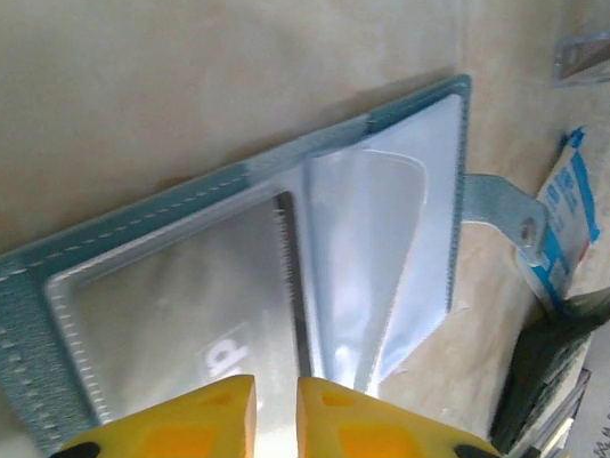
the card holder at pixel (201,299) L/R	left
